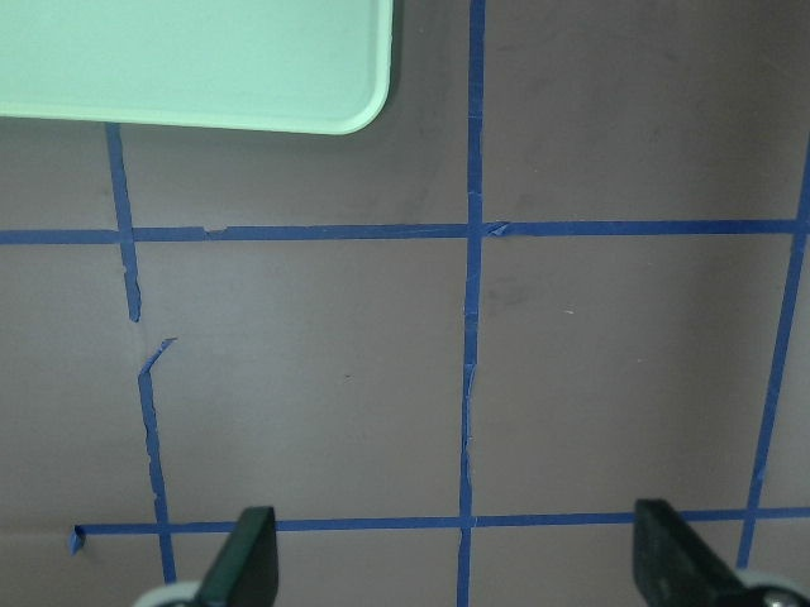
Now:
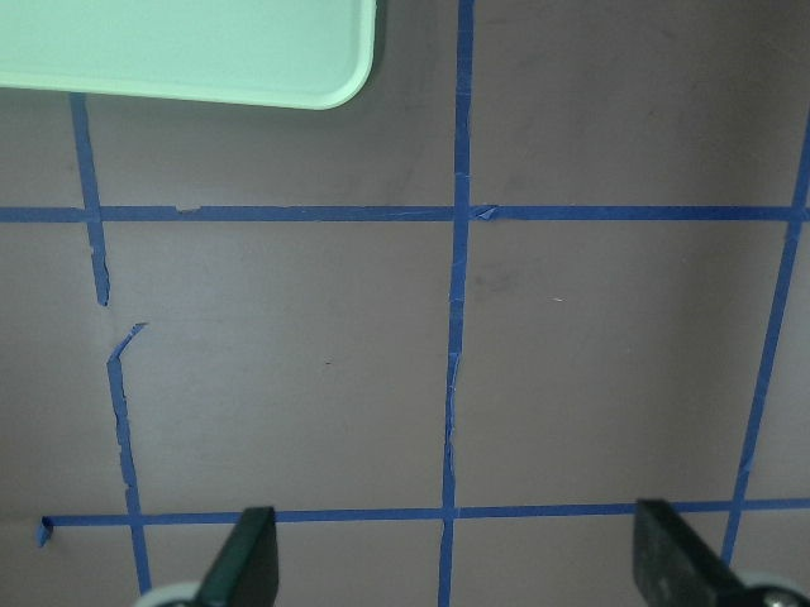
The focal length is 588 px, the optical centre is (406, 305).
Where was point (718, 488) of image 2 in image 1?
[731, 497]
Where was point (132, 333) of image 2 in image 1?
[161, 348]
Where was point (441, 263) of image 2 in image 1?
[455, 278]
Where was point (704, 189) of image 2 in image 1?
[709, 203]
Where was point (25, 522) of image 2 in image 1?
[59, 531]
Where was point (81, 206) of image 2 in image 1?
[115, 228]
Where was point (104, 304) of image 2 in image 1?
[135, 320]
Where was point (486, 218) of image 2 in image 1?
[499, 234]
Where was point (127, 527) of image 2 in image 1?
[155, 536]
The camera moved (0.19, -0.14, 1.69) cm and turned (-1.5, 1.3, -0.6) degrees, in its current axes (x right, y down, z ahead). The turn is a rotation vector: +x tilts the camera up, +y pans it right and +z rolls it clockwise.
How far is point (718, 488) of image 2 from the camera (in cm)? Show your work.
Same point in image 1: (731, 497)
Lens distortion: small
Corrected for the turn = (731, 497) rotated by (1.5, -1.3, 0.6) degrees = (709, 481)
Disparity in x = 709 - 718 = -9 px, too small to triangulate
Estimated depth ≈ 47.9 cm
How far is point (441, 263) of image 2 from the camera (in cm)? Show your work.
Same point in image 1: (455, 278)
Lens distortion: small
Corrected for the turn = (455, 278) rotated by (1.5, -1.3, 0.6) degrees = (442, 263)
Disparity in x = 442 - 441 = 1 px, too small to triangulate
Estimated depth ≈ 41.1 cm
